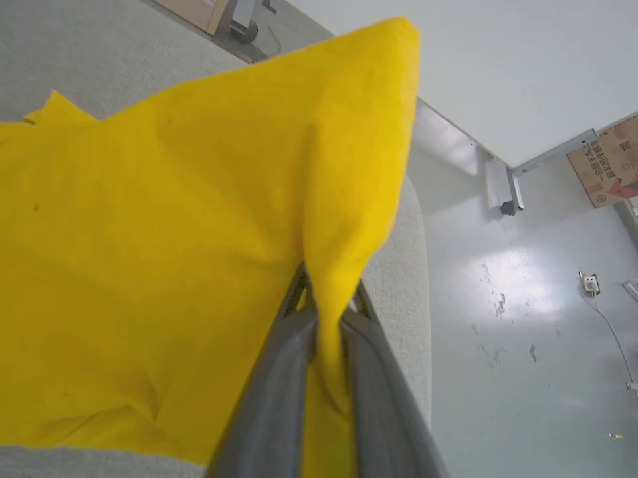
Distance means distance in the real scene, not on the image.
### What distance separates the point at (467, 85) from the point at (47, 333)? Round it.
Just about 115 cm.

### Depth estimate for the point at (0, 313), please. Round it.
Roughly 12 cm from the viewpoint.

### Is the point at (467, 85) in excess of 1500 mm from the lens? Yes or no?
no

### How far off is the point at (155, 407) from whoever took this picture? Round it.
Around 13 cm.

